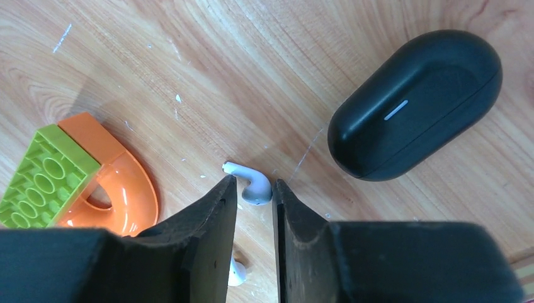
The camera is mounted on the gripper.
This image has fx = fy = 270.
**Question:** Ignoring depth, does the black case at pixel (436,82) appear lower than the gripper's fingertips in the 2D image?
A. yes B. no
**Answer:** B.

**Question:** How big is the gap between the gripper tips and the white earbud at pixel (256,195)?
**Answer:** 0.8 centimetres.

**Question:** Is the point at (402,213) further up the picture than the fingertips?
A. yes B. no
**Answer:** B.

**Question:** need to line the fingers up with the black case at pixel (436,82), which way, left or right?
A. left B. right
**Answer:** B.

